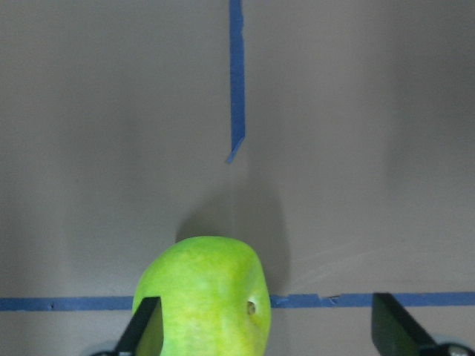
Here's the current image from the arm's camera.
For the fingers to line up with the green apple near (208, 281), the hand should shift 2.8 centimetres to the left.
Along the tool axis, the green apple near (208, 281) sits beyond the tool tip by 2.4 centimetres.
